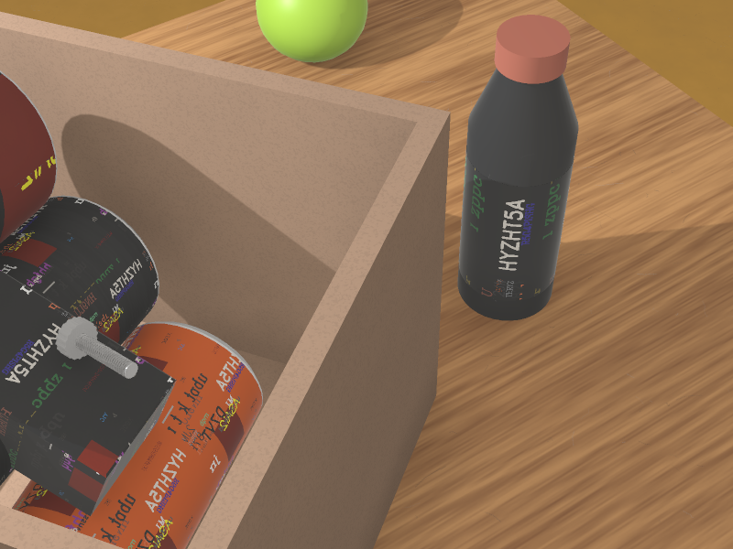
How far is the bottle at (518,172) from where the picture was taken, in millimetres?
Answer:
465 mm
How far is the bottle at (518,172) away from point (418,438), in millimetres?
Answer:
129 mm
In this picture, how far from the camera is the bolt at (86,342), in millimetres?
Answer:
371 mm
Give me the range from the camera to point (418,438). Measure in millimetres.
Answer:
491 mm
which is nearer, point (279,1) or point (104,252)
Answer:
point (104,252)
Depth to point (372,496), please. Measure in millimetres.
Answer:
425 mm
